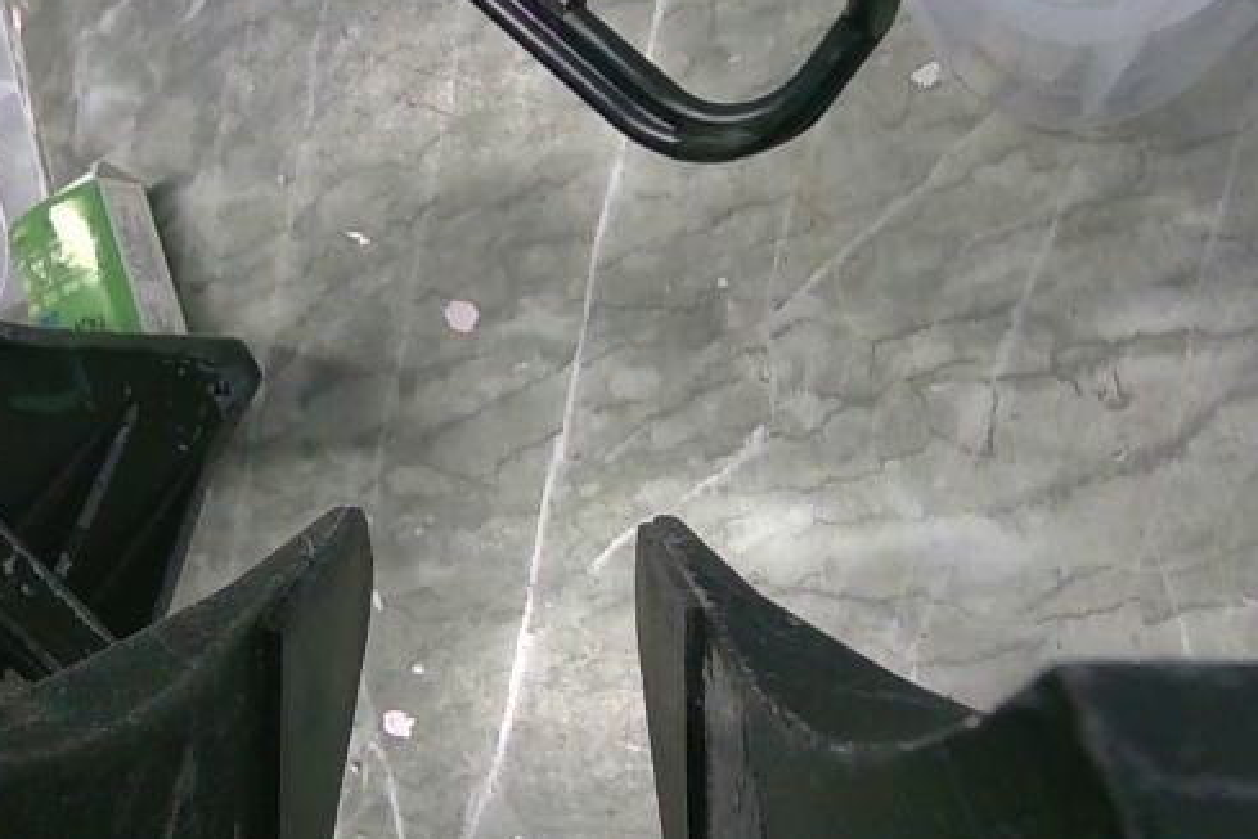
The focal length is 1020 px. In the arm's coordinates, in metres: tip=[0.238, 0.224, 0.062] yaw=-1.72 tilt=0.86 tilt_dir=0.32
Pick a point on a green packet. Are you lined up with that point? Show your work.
Green packet: at (91, 266)
Spot straight below the gripper: (651, 469)
Gap right in the picture ~ -0.129 m
Gap up in the picture ~ 0.038 m
Picture right, in the arm's axes = (cos(yaw), sin(yaw)) = (cos(-1.72), sin(-1.72)) = (-0.149, -0.989)
Picture up, in the arm's axes = (-sin(yaw), cos(yaw)) = (0.989, -0.149)
Move = gap right * picture right + gap up * picture up = -0.129 * (-0.149, -0.989) + 0.038 * (0.989, -0.149) = (0.057, 0.122) m
Target = tip + move = (0.238, 0.224) + (0.057, 0.122) = (0.295, 0.346) m
Length of the move = sqrt(0.057**2 + 0.122**2) = 0.135 m
Lined up (within 0.02 m)? 0.135 >= 0.02, so no
